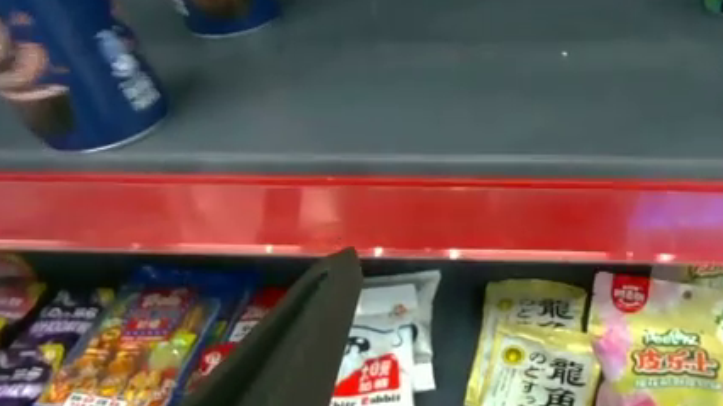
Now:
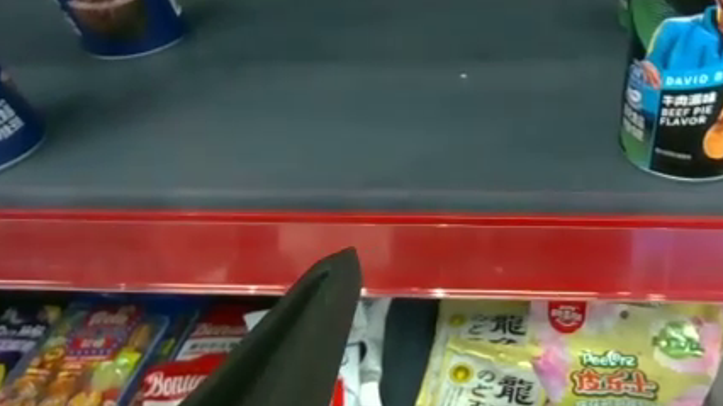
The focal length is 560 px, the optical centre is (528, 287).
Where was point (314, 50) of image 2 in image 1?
[409, 29]
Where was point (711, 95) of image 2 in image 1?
out of view
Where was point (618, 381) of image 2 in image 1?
[679, 359]
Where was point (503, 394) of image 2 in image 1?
[555, 376]
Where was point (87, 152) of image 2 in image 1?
[215, 122]
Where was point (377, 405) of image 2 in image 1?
[431, 386]
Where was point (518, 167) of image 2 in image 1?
[639, 137]
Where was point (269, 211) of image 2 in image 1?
[403, 177]
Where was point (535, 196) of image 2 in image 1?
[662, 163]
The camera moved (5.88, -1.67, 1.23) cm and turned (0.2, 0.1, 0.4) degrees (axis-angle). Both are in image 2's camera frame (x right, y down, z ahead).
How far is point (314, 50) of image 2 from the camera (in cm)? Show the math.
Same point in image 1: (409, 29)
Lens distortion: small
Corrected for the turn = (409, 29) rotated by (-0.2, -0.1, -0.4) degrees = (406, 32)
Shift in x = 406 - 314 = 92 px
Pixels from centre = 406 - 528 = -122 px
Depth = (focal length * move right - pixels from centre * move ahead) / shift = (560 * 5.88 - (-122) * 1.23) / 92 = (3292.8 - (-150.06)) / 92 = 3442.86 / 92 = 37.4 cm
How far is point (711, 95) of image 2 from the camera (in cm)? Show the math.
Same point in image 1: out of view, so can't triangulate
Depth by eye ≈ 22.3 cm
